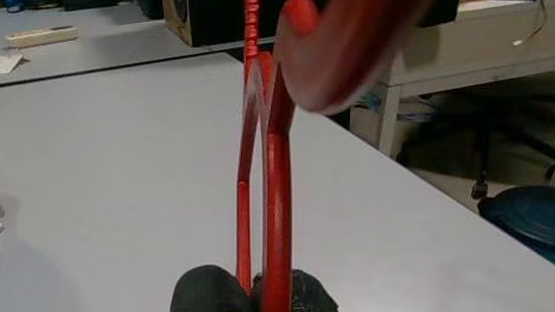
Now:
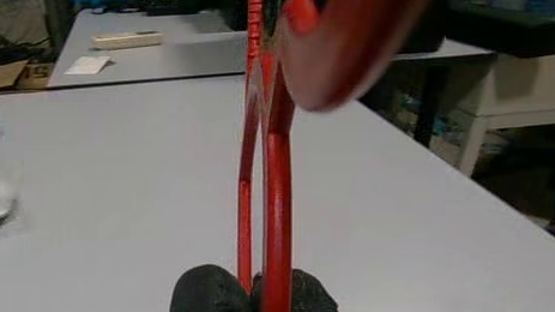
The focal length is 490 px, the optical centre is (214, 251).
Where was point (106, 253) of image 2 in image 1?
[12, 245]
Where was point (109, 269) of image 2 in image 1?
[15, 259]
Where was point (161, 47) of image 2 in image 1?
[78, 41]
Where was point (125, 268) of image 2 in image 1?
[30, 256]
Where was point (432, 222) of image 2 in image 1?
[326, 185]
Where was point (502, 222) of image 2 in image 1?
[390, 178]
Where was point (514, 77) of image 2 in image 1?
[419, 45]
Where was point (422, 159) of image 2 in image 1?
[322, 127]
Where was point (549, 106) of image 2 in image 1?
[454, 71]
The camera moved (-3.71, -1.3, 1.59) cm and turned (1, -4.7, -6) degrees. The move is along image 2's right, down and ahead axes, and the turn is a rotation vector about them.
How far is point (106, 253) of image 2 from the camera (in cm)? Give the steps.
In image 1: (12, 245)
Lens distortion: small
Corrected for the turn = (12, 245) rotated by (-1, 4.7, 6) degrees = (59, 235)
Disparity in x = 59 − 106 = -47 px
Pixels from centre = 59 − 214 = -155 px
Depth = (focal length × move right − pixels from centre × move ahead) ÷ disparity = (490 × (-3.71) − (-155) × 1.59) ÷ (-47) = (-1817.9 − (-246.45)) ÷ (-47) = -1571.45 ÷ (-47) = 33.4 cm
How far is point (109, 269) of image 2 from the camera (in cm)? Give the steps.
In image 1: (15, 259)
Lens distortion: small
Corrected for the turn = (15, 259) rotated by (-1, 4.7, 6) degrees = (60, 249)
Disparity in x = 60 − 109 = -49 px
Pixels from centre = 60 − 214 = -154 px
Depth = (focal length × move right − pixels from centre × move ahead) ÷ disparity = (490 × (-3.71) − (-154) × 1.59) ÷ (-49) = (-1817.9 − (-244.86)) ÷ (-49) = -1573.04 ÷ (-49) = 32.1 cm
